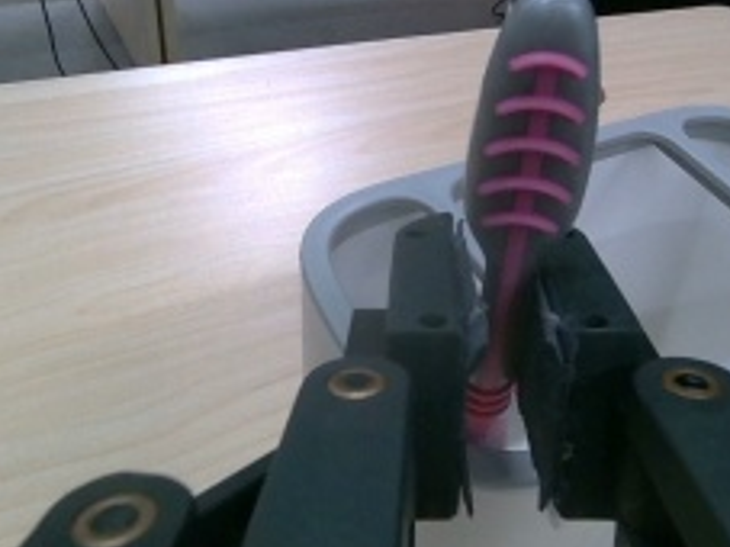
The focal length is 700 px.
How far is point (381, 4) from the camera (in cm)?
191.4
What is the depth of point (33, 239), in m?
0.285
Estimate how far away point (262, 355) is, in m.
0.258
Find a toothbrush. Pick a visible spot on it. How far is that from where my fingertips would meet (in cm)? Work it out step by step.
Where the fingertips would meet: at (478, 275), depth: about 11.4 cm
Toothbrush: at (529, 159), depth: about 8.7 cm
Forward = object depth - fingertip depth = 8.7 - 11.4 = -2.7 cm
Right of the fingertips: about 0.4 cm
Down from the fingertips: about -1.6 cm
Distance = sqrt(forward^2 + right^2 + down^2) = sqrt((-2.7)^2 + 0.4^2 + (-1.6)^2) = 3.2 cm
